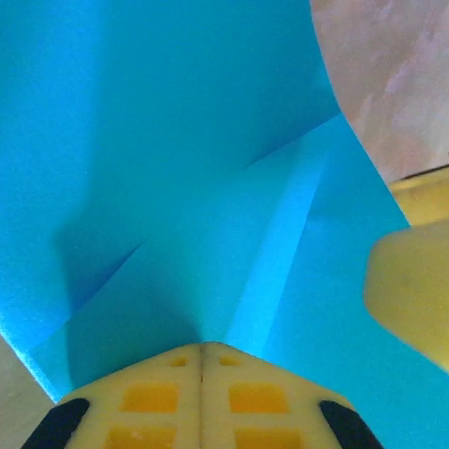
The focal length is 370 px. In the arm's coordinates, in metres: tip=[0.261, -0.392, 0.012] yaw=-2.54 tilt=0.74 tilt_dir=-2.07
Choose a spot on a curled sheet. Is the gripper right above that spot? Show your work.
Curled sheet: at (142, 178)
Where the gripper would land: (201, 339)
Offset right in the image ≈ -0.018 m
Offset up in the image ≈ 0.043 m
Image right, in the arm's axes = (cos(yaw), sin(yaw)) = (cos(-2.54), sin(-2.54)) = (-0.824, -0.566)
Image up, in the arm's axes = (-sin(yaw), cos(yaw)) = (0.566, -0.824)
Move = offset right × image right + offset up × image up = -0.018 × (-0.824, -0.566) + 0.043 × (0.566, -0.824) = (0.039, -0.025) m
New position = tip + move = (0.261, -0.392) + (0.039, -0.025) = (0.300, -0.417) m
Distance to move = √(0.039² + (-0.025)²) = 0.046 m
Lined up (within 0.02 m)? 0.046 ≥ 0.02, so no
